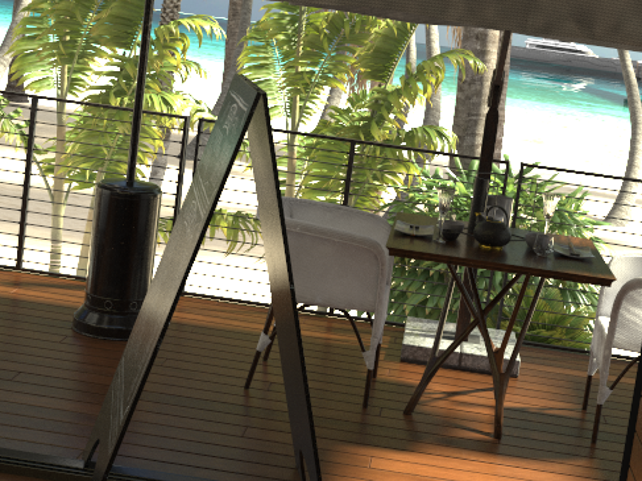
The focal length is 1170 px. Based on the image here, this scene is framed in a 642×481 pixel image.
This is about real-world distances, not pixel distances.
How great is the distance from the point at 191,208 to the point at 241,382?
1.61 meters

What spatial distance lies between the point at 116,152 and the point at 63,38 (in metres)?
1.82

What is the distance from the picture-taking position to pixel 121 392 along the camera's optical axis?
3740 mm

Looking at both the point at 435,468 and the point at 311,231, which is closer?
the point at 435,468

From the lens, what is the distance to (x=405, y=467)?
14.5 ft

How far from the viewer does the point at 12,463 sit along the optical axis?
13.1 ft

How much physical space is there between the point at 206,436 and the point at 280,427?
0.33 metres

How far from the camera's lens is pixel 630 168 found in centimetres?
2643

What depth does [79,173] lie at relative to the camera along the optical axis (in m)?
12.8

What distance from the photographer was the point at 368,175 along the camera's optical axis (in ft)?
35.5

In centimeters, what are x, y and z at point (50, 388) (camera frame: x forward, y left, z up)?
(483, 109, -59)

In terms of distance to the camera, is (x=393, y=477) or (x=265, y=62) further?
(x=265, y=62)

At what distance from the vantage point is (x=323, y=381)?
5333 mm

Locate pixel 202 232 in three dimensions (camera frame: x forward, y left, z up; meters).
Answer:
(3.32, 0.33, 0.02)

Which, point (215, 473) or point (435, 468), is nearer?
point (215, 473)

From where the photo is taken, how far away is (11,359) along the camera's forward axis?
5.13m

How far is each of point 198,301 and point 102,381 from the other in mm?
1525

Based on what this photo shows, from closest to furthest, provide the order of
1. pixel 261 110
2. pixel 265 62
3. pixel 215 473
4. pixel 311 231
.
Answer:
1. pixel 261 110
2. pixel 215 473
3. pixel 311 231
4. pixel 265 62

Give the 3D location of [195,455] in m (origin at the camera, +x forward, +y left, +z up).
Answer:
(4.31, 0.45, -0.77)

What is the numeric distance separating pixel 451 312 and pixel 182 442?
6.59m

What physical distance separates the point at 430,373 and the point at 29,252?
11.5 meters

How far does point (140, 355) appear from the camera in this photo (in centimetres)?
363

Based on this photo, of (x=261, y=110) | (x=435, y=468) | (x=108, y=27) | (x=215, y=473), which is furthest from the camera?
(x=108, y=27)
